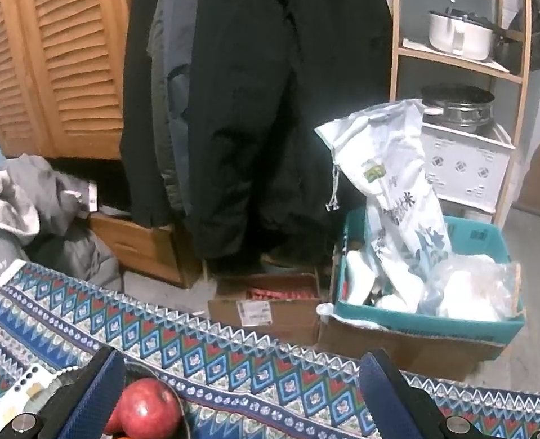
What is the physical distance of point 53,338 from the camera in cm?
45.8

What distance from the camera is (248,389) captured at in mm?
372

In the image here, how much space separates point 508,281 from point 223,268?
27.41 inches

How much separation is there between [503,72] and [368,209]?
433mm

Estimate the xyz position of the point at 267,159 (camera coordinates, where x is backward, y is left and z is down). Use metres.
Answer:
(-0.653, 0.005, -0.113)

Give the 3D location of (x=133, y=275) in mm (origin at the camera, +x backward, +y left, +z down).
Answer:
(-1079, 451, 179)

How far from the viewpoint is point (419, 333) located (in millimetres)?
511

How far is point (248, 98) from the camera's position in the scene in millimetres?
529

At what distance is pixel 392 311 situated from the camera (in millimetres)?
504

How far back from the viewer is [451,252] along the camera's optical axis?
0.627m

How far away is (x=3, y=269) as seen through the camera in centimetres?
56.4

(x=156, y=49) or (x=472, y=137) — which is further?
(x=472, y=137)

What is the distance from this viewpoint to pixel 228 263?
94.4cm

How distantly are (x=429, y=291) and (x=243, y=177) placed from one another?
1.261 ft

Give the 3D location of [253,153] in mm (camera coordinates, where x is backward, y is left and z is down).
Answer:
(-587, 27, -113)

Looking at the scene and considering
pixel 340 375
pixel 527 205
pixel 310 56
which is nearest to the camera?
pixel 340 375

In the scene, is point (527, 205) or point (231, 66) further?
point (527, 205)

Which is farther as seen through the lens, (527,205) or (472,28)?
(527,205)

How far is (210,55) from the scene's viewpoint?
50.8 cm

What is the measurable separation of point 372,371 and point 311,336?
722 millimetres

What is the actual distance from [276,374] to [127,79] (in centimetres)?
59.3

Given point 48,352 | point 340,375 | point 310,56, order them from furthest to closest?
point 310,56 → point 48,352 → point 340,375

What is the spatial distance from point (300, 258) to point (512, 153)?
595 mm
